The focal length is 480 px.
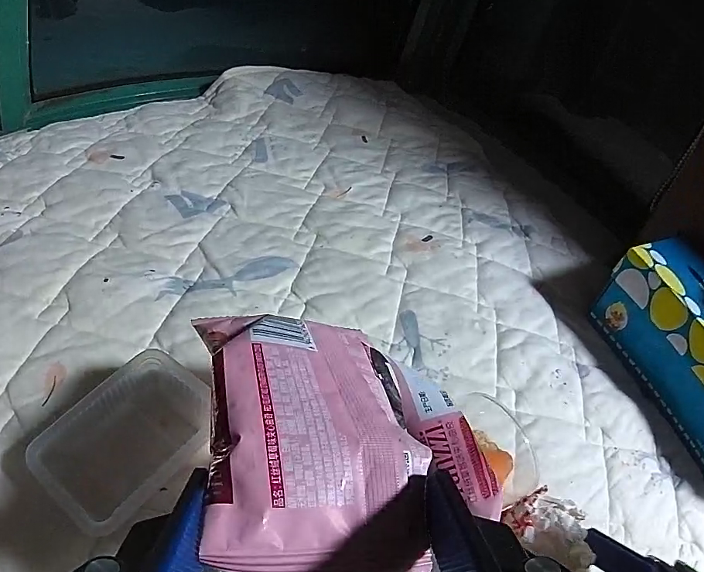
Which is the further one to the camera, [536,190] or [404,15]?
[404,15]

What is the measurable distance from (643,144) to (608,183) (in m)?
0.082

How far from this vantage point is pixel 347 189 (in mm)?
440

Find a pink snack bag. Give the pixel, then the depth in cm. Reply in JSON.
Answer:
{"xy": [319, 445], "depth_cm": 11.3}

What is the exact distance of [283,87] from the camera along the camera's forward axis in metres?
0.559

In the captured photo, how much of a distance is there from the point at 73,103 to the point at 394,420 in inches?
20.36

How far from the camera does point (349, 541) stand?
3.92 inches

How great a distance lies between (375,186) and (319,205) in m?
0.077

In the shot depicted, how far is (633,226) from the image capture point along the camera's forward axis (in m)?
0.578

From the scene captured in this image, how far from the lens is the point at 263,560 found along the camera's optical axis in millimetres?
92

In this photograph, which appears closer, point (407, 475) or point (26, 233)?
point (407, 475)

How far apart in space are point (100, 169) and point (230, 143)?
13.2 cm

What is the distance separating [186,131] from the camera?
451 mm

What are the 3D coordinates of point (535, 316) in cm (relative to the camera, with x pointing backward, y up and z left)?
(-38.1, -2.2, -15.5)

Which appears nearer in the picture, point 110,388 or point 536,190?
point 110,388

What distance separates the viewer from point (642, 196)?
56.4 cm

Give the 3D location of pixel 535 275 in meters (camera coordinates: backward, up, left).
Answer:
(-0.425, 0.013, -0.172)

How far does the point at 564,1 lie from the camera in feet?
1.872

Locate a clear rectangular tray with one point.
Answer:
(117, 445)
